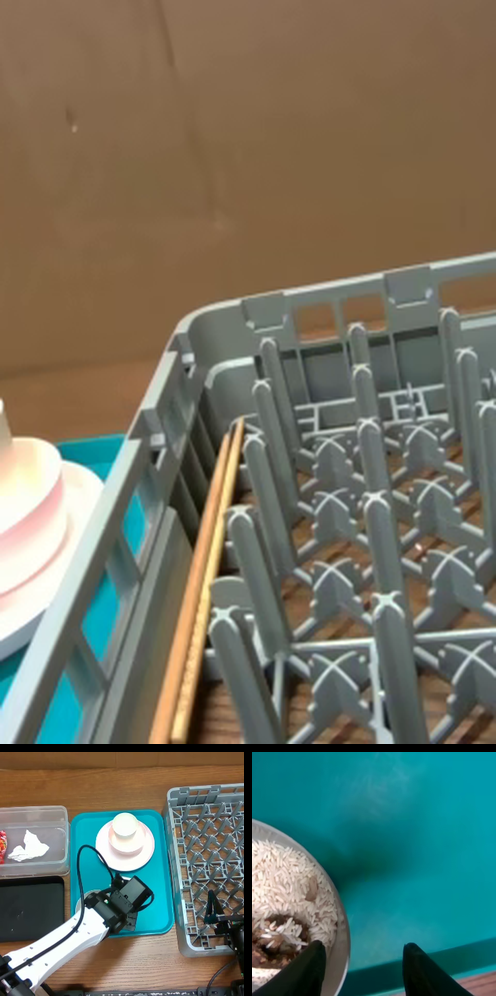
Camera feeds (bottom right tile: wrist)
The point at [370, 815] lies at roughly 0.137 m from the camera.
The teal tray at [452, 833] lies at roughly 0.141 m from the camera.
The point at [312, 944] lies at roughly 0.087 m from the camera.
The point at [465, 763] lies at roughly 0.134 m from the camera.
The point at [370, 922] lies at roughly 0.149 m from the camera.
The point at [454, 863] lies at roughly 0.144 m from the camera.
